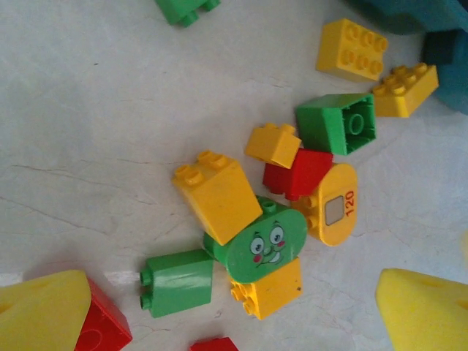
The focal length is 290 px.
Suppose the yellow brick @ (x=352, y=50) is rotated so it points at the green brick @ (x=272, y=241). Does it then point left or right in the camera's view?
a: right b: left
=> b
Switching this landscape shot to portrait by rotating it 90 degrees to the left, is the green brick @ (x=272, y=241) below or above the yellow brick @ (x=352, y=50)?
a: below b: above
=> a
